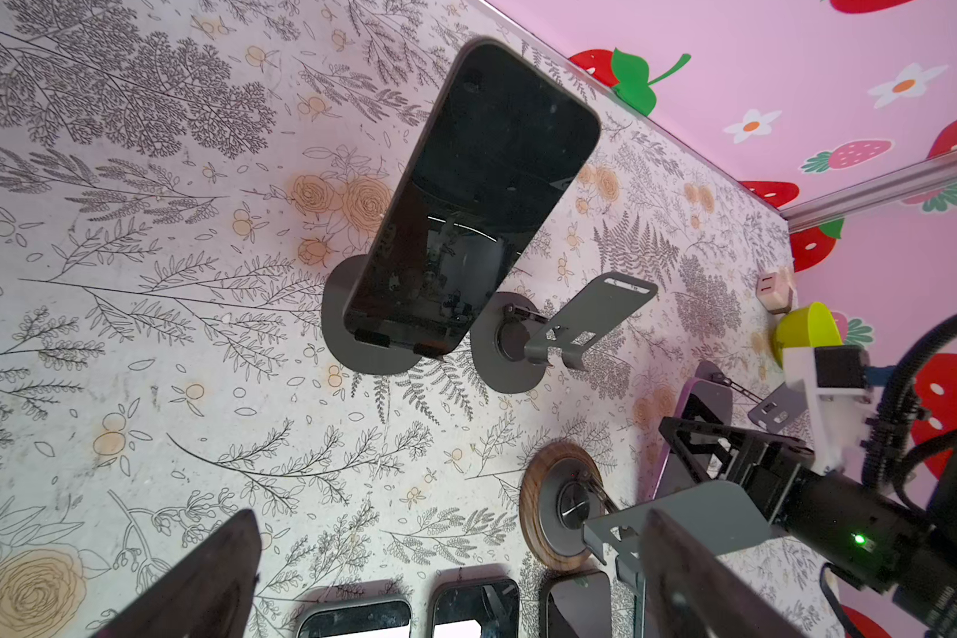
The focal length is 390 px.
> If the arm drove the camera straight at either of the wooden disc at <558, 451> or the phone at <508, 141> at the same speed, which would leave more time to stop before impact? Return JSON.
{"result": "the wooden disc"}
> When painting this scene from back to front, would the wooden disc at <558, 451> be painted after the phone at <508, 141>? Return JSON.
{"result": "no"}
